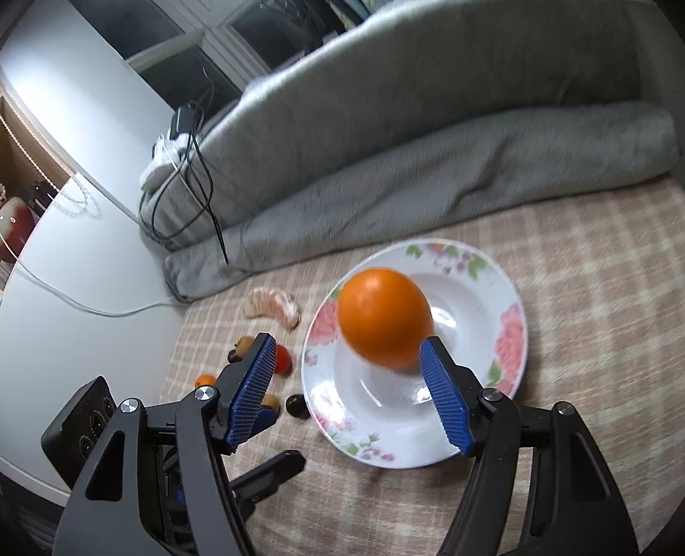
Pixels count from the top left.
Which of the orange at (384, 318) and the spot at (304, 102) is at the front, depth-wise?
The orange at (384, 318)

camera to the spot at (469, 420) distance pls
~6.7 cm

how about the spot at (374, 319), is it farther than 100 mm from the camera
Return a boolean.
True

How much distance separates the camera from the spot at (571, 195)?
~18.6 cm

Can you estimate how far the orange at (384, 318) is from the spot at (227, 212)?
~33.4 cm

